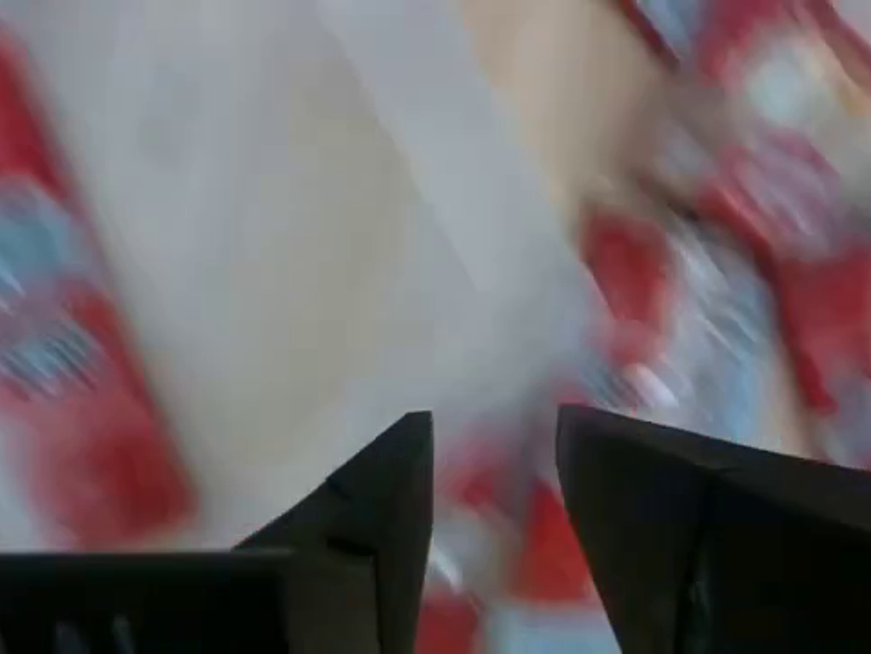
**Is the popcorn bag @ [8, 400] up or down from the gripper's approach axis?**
down

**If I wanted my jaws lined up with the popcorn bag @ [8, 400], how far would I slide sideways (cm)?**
14.7 to the left

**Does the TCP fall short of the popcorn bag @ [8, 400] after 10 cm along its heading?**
No.

